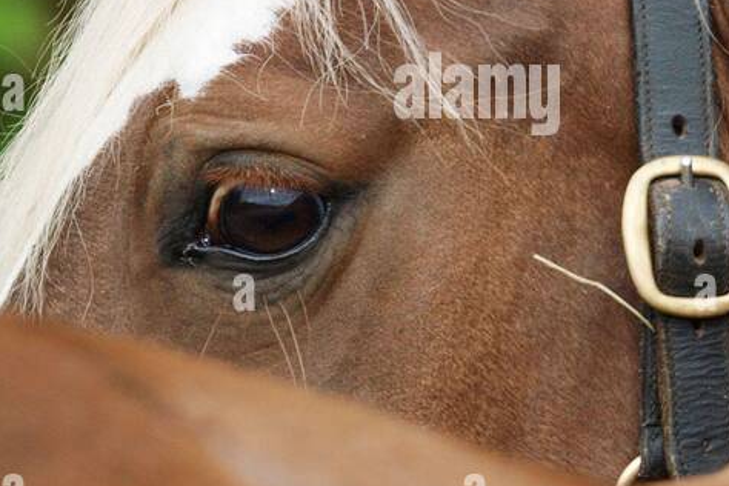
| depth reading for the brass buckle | 113.9 cm |
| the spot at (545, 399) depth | 114.4 cm |
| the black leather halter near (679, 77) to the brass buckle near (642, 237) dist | 6.0 cm |
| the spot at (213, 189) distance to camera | 116.6 cm |
